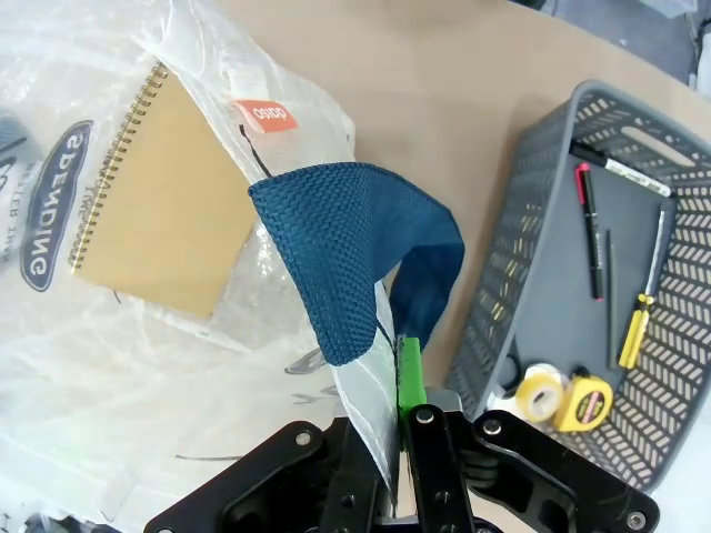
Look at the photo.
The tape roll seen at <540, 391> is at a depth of 14.0 in.
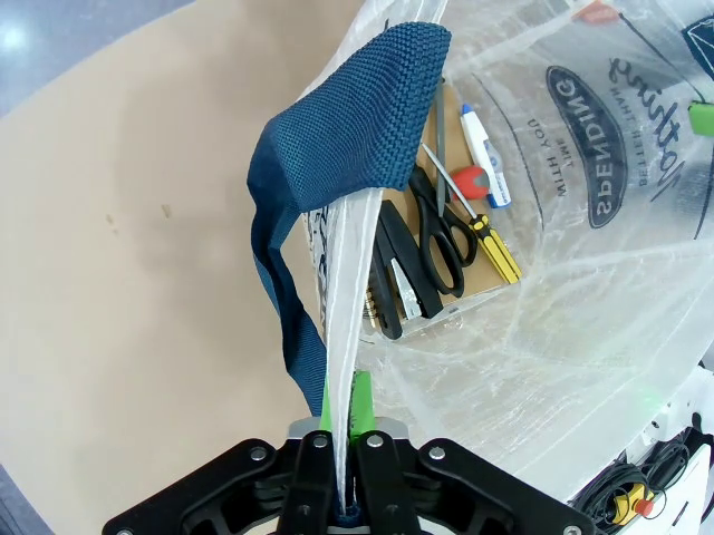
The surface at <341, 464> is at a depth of 3.9 in.
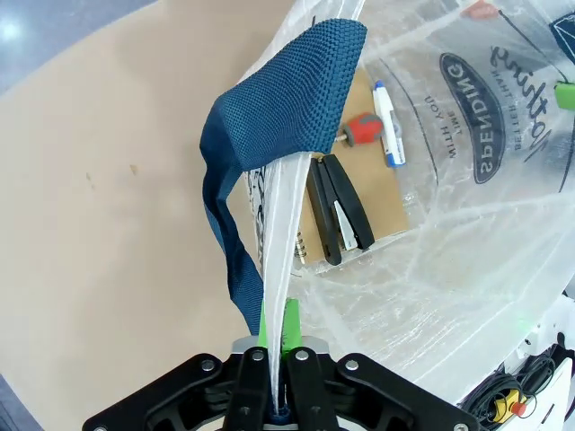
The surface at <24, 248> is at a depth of 12.9 in.
